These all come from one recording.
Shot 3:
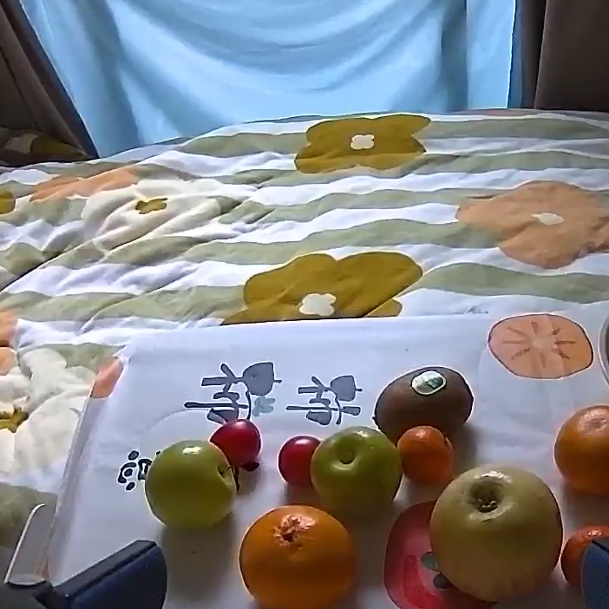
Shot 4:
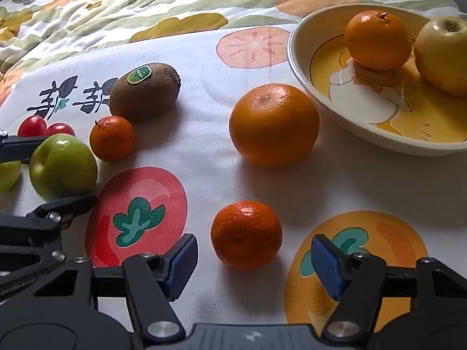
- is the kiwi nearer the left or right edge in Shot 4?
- left
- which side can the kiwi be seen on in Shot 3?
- right
